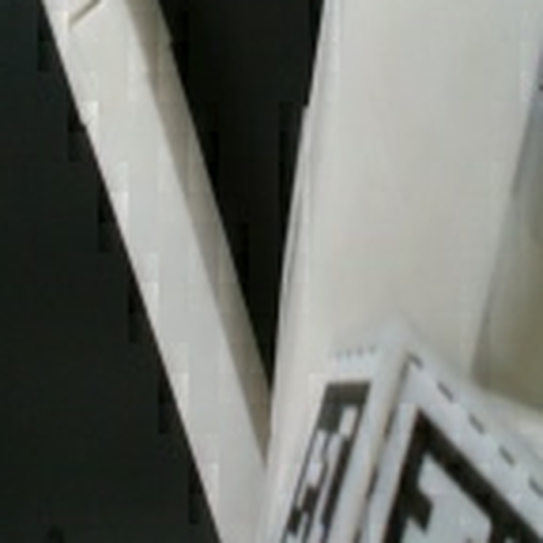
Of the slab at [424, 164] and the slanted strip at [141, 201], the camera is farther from the slanted strip.
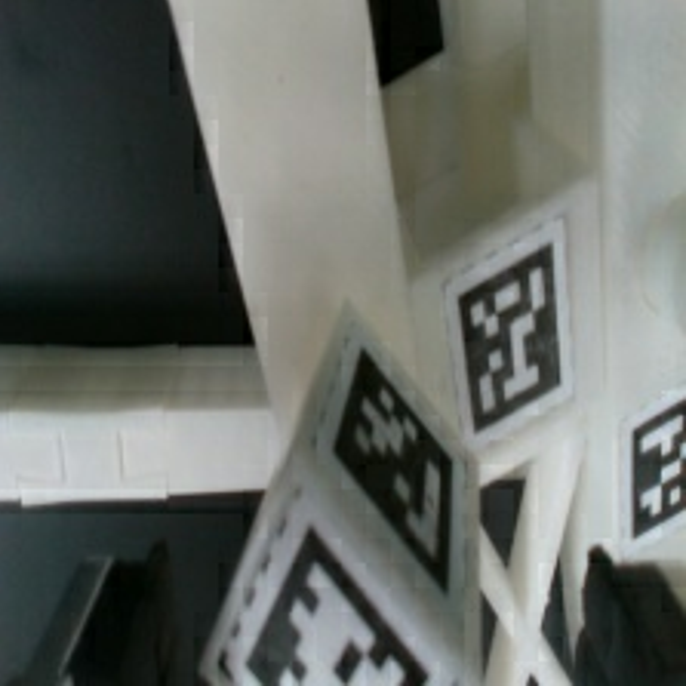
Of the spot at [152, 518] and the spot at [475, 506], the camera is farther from the spot at [152, 518].
